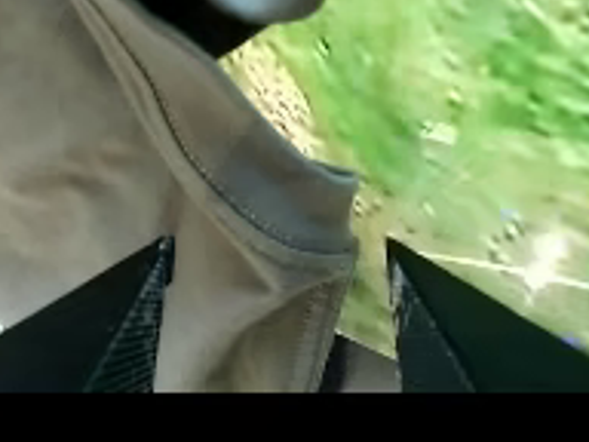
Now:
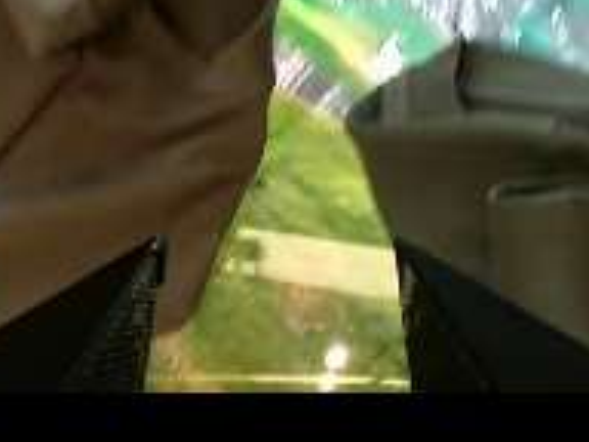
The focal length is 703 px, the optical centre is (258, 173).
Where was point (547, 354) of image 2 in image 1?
on the gripper
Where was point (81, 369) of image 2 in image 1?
on the gripper
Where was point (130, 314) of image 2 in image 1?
on the gripper
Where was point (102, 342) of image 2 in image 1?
on the gripper
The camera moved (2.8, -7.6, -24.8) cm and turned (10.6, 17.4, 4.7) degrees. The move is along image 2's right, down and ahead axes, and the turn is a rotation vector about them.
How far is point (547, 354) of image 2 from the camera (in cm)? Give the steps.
Same point in image 1: it moves with the camera, so can't triangulate
Depth ~ 11.0 cm
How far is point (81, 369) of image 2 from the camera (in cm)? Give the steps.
Same point in image 1: it moves with the camera, so can't triangulate
Depth ~ 11.4 cm
